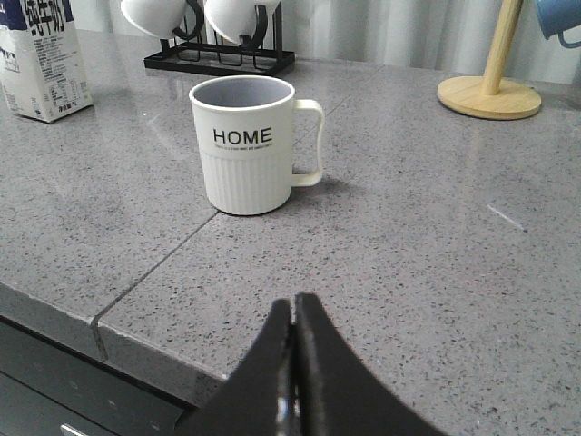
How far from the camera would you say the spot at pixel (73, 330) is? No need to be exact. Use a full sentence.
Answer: The distance between the lens and the spot at pixel (73, 330) is 30 cm.
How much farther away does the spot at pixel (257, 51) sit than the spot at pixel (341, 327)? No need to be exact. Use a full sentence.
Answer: The distance from the camera to the spot at pixel (257, 51) exceeds that to the spot at pixel (341, 327) by 49 cm.
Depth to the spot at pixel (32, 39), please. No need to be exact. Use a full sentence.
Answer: From the viewpoint of this photo, the spot at pixel (32, 39) is 50 cm away.
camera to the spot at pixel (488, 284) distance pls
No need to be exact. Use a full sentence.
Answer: The distance between the lens and the spot at pixel (488, 284) is 31 cm.
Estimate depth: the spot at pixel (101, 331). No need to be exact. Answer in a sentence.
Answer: The distance from the camera to the spot at pixel (101, 331) comes out to 28 cm.
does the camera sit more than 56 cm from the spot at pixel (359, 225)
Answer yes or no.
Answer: No
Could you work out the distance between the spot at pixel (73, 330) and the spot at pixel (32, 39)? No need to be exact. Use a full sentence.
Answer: distance from the spot at pixel (73, 330) to the spot at pixel (32, 39) is roughly 36 cm
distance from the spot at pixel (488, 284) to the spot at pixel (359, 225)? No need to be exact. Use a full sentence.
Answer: The segment joining the spot at pixel (488, 284) and the spot at pixel (359, 225) has a length of 10 cm.
